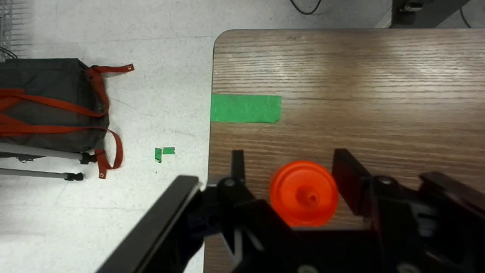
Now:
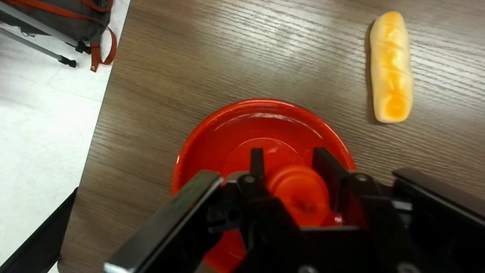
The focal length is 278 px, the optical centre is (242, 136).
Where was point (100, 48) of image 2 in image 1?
[106, 153]
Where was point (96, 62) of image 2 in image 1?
[104, 168]
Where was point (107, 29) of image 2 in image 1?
[107, 131]
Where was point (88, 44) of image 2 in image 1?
[92, 153]
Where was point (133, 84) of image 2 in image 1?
out of view
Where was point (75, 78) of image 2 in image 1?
[84, 190]
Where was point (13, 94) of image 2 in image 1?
[19, 226]
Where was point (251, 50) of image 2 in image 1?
hidden
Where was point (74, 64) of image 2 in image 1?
[81, 177]
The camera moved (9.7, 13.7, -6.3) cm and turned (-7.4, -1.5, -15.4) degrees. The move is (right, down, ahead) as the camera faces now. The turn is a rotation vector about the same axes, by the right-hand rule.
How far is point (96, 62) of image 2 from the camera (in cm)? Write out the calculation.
In image 1: (104, 168)
Lens distortion: small
Without the rotation = (104, 168) rotated by (7.4, 1.5, 15.4) degrees = (114, 96)
Shift in y = 96 − 62 = 34 px
Pixels from centre = 96 − 136 = -40 px
Depth = (focal length × move down − pixels from centre × move ahead) / shift = (278 × 13.7 − (-40) × (-6.3)) / 34 = (3808.6 − 252) / 34 = 3556.6 / 34 = 104.6 cm
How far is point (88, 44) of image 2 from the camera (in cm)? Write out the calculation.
In image 1: (92, 153)
Lens distortion: small
Without the rotation = (92, 153) rotated by (7.4, 1.5, 15.4) degrees = (105, 78)
Shift in y = 78 − 44 = 34 px
Pixels from centre = 78 − 136 = -58 px
Depth = (focal length × move down − pixels from centre × move ahead) / shift = (278 × 13.7 − (-58) × (-6.3)) / 34 = (3808.6 − 365.4) / 34 = 3443.2 / 34 = 101.3 cm
